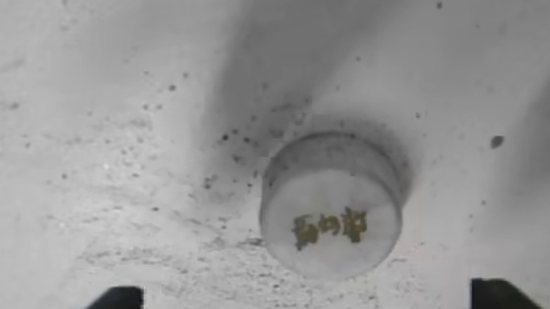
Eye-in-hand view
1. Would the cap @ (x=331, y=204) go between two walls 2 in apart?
Yes.
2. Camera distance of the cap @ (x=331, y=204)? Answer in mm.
About 128 mm.
